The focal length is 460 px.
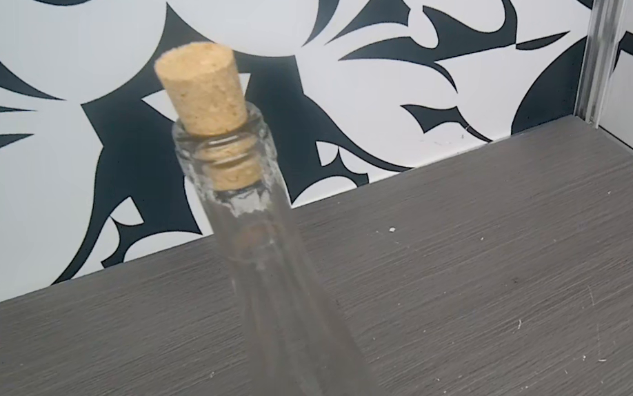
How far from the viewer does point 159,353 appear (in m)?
0.522

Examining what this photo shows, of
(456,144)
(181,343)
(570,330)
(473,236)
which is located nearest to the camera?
(570,330)

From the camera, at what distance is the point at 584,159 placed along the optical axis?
647mm

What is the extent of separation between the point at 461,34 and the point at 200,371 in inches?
20.44

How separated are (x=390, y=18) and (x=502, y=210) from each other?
0.272m

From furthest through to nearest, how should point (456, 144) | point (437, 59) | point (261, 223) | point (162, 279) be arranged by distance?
point (456, 144) > point (437, 59) > point (162, 279) > point (261, 223)

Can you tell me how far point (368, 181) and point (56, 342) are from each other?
0.419m

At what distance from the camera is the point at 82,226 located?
2.103 ft

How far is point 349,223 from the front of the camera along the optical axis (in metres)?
0.630

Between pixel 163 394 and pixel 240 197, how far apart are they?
379 millimetres

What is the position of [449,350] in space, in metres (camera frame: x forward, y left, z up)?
(0.442, -0.134, -0.145)

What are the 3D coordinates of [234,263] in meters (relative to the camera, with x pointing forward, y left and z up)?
(0.183, 0.028, -0.023)

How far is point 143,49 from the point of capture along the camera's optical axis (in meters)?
0.573

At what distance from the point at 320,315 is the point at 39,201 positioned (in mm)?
509

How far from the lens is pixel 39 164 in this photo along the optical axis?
599mm

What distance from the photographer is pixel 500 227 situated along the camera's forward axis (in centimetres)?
56.5

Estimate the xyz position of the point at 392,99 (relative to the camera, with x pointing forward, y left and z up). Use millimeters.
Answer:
(668, -112, 128)

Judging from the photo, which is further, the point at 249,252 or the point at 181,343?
the point at 181,343

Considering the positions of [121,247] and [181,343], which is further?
[121,247]

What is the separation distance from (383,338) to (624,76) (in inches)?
22.50

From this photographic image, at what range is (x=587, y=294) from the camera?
1.487 feet

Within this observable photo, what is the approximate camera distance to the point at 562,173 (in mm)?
629

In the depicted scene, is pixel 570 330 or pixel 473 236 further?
pixel 473 236
